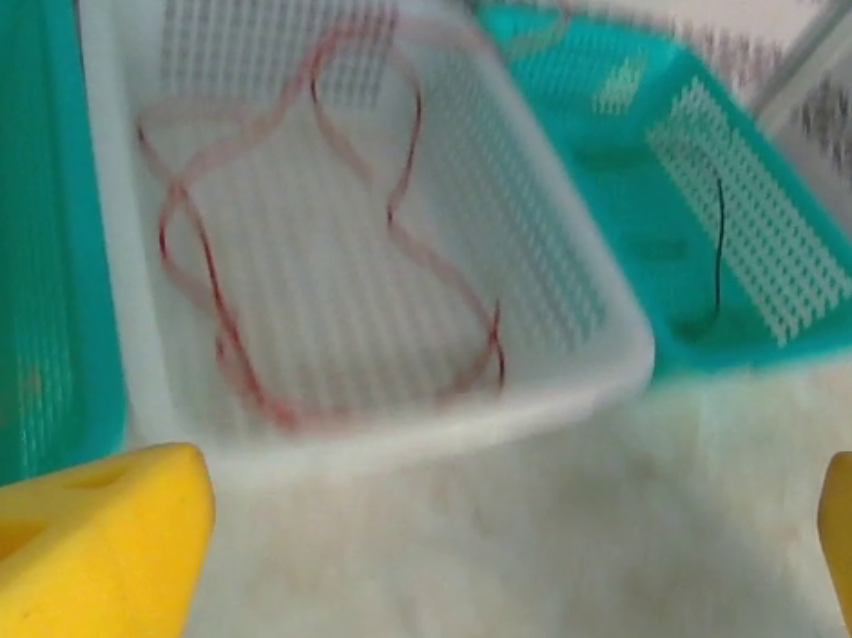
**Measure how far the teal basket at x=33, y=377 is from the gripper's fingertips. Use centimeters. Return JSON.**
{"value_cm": 30.3}

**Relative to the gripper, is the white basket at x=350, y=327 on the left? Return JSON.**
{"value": true}

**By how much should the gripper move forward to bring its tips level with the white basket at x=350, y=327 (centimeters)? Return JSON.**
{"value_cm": 29.7}

